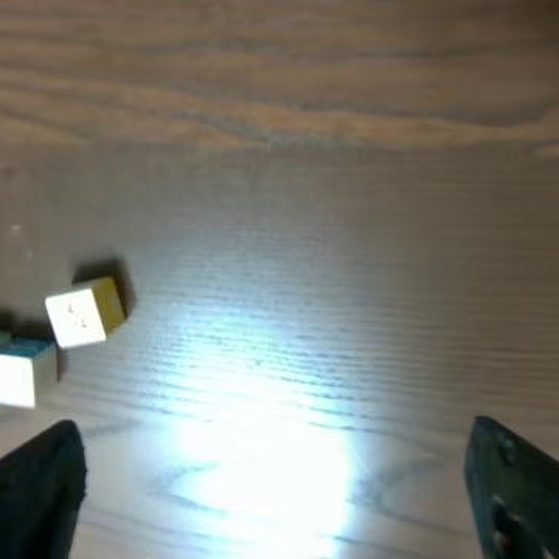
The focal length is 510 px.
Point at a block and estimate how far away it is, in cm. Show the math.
Pixel: (86, 311)
Endpoints: (51, 324), (120, 303)
Span in the image = sqrt((120 - 51)**2 + (324 - 303)**2) = 72 px
Real span ~ 4.0 cm
Depth = focal length * real span / span in the image = 510 * 4.0 / 72 = 28.3 cm
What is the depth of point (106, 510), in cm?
35.1
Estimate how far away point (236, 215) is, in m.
0.291
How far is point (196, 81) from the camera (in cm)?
27.8
